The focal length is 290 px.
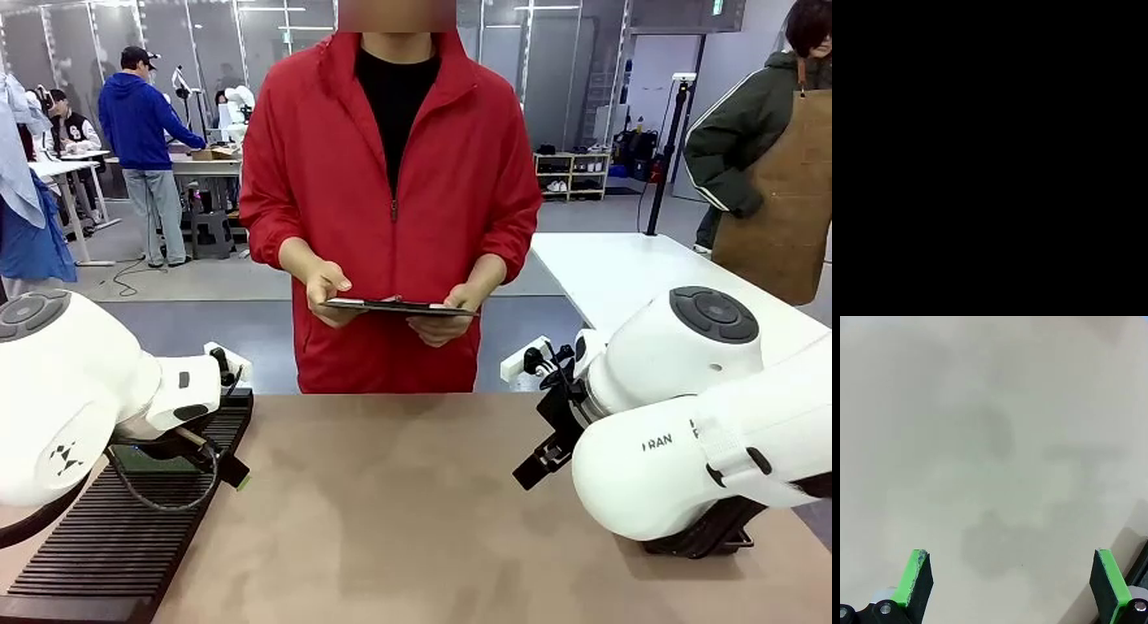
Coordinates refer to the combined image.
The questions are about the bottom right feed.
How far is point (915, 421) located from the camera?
0.259 meters

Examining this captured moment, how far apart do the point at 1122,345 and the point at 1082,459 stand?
0.161 metres

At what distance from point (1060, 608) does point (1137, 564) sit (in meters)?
0.085

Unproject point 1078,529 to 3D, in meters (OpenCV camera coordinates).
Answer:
(0.081, 0.057, 0.264)

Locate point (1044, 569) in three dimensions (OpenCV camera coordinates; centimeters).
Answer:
(4.7, 9.3, 25.4)

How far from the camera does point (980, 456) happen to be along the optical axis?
10.33 inches

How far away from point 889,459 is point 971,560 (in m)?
0.117

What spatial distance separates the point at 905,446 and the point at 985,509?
0.303 ft

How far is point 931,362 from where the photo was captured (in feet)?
0.886

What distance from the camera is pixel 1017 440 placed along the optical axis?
0.883ft

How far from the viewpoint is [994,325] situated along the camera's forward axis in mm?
286

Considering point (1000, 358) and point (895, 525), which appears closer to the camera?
point (895, 525)

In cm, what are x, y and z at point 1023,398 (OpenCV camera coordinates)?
(2.8, -7.0, 27.7)

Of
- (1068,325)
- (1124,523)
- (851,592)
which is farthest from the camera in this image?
(1068,325)

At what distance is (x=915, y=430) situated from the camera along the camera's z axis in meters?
0.258

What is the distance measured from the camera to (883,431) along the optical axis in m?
0.254

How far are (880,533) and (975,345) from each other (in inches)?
8.08

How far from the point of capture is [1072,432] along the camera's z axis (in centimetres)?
27.8

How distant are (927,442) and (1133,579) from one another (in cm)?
22.9

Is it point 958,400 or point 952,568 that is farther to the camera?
point 958,400

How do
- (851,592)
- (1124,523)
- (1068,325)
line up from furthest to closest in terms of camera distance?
(1068,325)
(1124,523)
(851,592)

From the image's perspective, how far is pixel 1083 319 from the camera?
30.4 centimetres

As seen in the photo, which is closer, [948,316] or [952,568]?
[952,568]
